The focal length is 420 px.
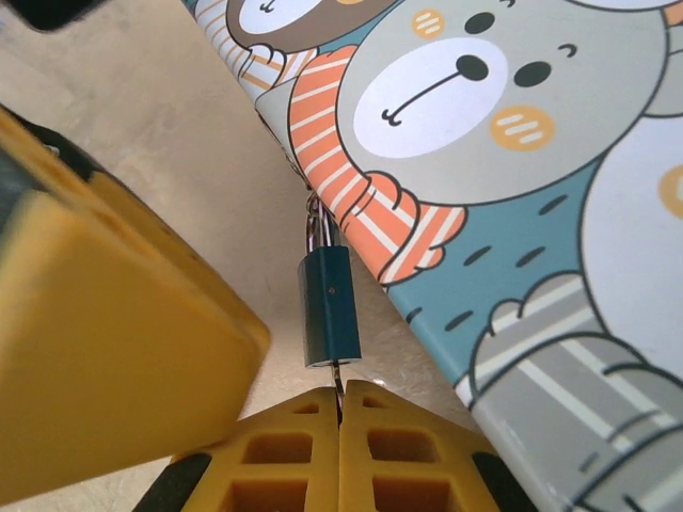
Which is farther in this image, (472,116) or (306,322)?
(306,322)

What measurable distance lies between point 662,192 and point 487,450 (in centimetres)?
4.4

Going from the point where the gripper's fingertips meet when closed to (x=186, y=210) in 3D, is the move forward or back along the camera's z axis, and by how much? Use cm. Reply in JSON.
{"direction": "forward", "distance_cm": 11.0}

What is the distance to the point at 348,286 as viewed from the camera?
0.300 ft

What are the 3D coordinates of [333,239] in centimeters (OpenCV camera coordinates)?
(-0.1, -0.3, 9.6)

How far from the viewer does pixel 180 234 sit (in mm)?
200

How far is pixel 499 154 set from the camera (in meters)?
0.054

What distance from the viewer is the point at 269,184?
18.3cm

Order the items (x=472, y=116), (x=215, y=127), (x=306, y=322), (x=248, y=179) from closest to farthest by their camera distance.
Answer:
(x=472, y=116)
(x=306, y=322)
(x=248, y=179)
(x=215, y=127)

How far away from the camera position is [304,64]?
3.05 inches

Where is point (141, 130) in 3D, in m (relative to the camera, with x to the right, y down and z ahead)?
(-0.119, -0.074, 0.251)

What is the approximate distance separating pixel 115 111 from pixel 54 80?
0.408 feet

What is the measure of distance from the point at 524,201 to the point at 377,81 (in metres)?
0.033

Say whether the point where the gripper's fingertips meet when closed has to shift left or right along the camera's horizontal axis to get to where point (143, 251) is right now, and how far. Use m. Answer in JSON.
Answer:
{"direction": "left", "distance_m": 0.026}

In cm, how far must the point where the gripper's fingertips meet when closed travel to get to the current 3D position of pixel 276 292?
7.3

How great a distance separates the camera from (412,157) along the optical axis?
60mm

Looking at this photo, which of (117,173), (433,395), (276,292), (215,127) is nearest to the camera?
(433,395)

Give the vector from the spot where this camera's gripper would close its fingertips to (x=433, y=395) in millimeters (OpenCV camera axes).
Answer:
(27, 7, 27)

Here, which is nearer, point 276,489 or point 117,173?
point 276,489

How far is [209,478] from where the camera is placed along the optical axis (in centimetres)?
5.8

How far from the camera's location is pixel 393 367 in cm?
12.9

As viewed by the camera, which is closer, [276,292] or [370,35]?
[370,35]

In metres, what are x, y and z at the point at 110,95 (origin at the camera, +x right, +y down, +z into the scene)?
(-0.158, -0.109, 0.288)

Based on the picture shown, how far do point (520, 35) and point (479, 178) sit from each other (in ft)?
0.082

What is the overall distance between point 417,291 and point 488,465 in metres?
0.030

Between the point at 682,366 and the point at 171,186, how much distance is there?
21.9 cm

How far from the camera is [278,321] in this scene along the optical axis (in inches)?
6.12
